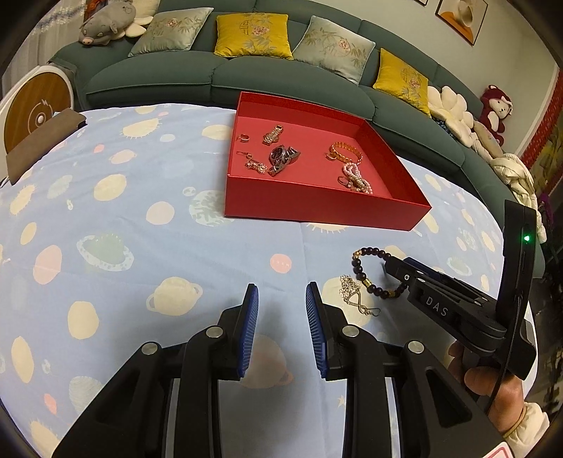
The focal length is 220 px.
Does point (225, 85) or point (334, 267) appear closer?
point (334, 267)

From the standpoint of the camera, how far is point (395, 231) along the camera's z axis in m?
0.252

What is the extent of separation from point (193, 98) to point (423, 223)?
0.919 meters

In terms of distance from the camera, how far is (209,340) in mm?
73

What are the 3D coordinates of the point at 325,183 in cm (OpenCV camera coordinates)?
(5.6, -6.9, 27.4)

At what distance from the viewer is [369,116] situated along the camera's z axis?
797 millimetres

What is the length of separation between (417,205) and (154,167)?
314 millimetres

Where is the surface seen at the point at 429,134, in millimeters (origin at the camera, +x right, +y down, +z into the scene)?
(749, -525, 838)

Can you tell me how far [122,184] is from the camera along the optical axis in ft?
0.640

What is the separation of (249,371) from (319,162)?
0.275 metres

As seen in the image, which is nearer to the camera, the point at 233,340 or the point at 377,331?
the point at 233,340

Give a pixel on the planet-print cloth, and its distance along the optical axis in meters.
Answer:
(106,218), 0.166 meters

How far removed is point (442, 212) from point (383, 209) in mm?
226

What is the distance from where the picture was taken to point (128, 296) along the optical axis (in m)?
0.135

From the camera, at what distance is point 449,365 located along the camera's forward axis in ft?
0.502

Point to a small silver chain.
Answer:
(354, 294)

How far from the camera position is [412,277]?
0.544 ft

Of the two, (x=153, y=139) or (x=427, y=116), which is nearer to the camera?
(x=153, y=139)

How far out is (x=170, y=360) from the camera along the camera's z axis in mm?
67
